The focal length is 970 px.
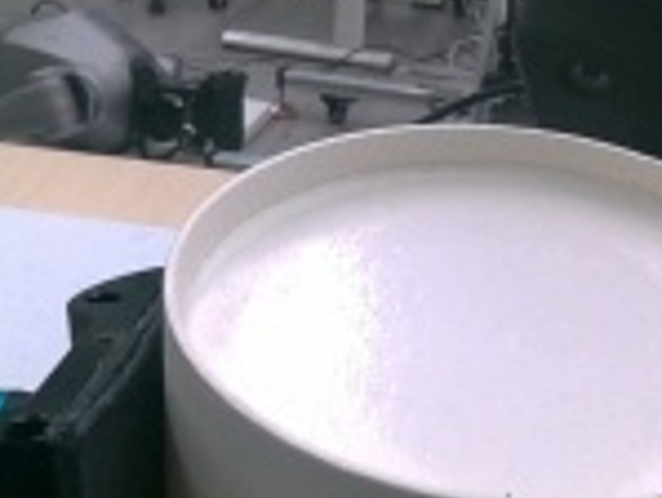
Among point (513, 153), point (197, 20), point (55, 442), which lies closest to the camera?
point (55, 442)

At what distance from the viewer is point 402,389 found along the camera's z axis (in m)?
0.077

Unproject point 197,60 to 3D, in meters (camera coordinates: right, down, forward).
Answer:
(-0.353, -0.503, 2.668)

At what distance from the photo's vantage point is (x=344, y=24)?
2.651 meters

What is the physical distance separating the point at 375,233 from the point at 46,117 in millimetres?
1844

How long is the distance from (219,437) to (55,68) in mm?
1900

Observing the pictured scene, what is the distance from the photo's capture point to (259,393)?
0.252 feet

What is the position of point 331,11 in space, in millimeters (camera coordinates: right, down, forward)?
(6, -753, 3157)

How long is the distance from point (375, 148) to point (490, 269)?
22 millimetres

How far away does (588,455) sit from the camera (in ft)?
0.232

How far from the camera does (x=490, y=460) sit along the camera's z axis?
0.231 feet

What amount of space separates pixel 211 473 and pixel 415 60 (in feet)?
8.931

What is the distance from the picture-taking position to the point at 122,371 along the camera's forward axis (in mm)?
84

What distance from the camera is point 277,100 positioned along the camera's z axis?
241.0cm

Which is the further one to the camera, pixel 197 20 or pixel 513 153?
pixel 197 20

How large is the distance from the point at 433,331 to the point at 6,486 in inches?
1.46

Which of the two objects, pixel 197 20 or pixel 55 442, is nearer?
pixel 55 442

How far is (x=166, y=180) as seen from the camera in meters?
0.559

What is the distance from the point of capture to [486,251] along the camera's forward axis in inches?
3.72

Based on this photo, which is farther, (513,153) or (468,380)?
(513,153)

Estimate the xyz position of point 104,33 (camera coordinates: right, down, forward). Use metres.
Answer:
(-0.447, -0.424, 1.984)

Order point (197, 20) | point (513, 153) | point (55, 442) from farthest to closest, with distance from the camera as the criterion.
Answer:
point (197, 20)
point (513, 153)
point (55, 442)

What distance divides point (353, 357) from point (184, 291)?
1.7cm
